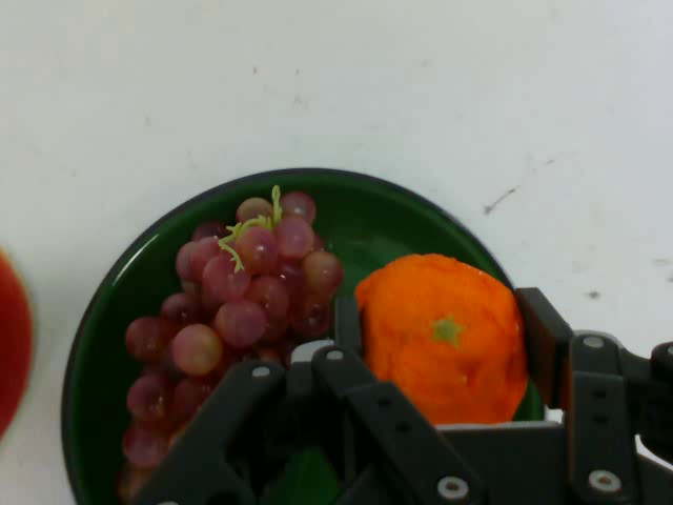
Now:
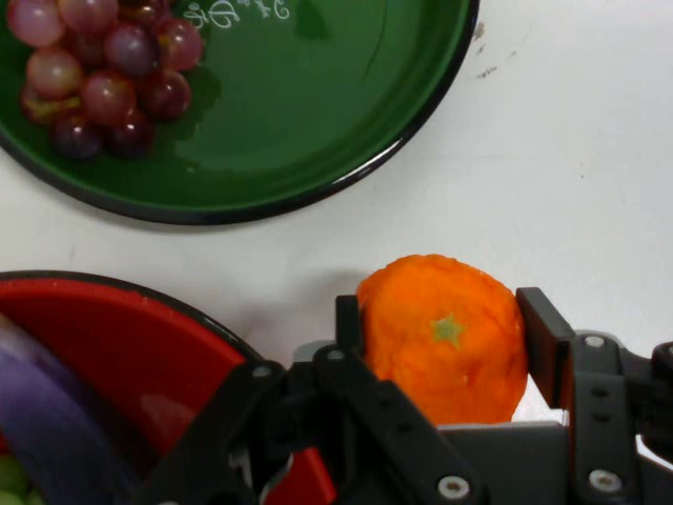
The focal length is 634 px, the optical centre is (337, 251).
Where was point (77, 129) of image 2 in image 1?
out of view
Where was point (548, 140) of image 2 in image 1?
out of view
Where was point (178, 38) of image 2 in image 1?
hidden
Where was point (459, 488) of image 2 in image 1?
on the gripper
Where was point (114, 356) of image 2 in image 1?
out of view
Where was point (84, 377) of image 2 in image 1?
out of view
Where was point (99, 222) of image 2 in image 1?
out of view
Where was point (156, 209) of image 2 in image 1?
out of view
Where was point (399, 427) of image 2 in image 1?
on the gripper
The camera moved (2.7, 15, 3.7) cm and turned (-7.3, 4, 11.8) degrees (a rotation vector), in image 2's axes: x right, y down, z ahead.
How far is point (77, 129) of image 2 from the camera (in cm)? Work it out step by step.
Same point in image 1: out of view, so can't triangulate
Estimated depth ≈ 24.8 cm
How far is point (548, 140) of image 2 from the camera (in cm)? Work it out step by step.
Same point in image 1: out of view, so can't triangulate
Estimated depth ≈ 27.8 cm
